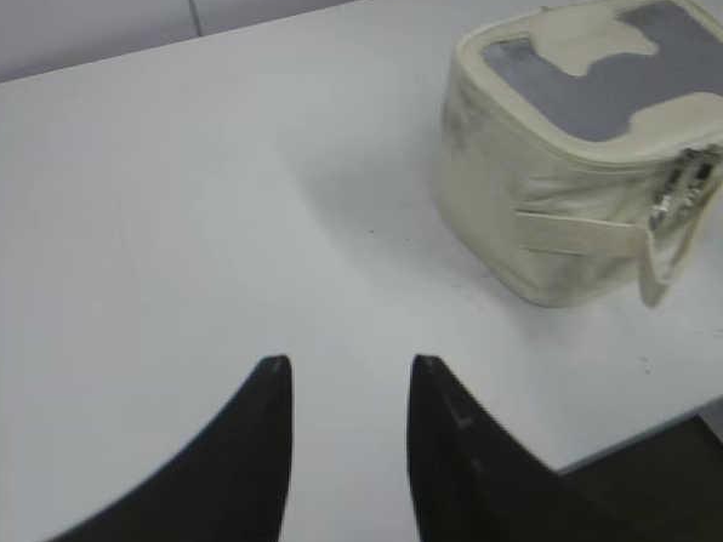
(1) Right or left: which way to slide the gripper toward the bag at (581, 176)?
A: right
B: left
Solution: A
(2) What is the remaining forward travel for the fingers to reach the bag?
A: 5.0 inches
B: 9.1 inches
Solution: B
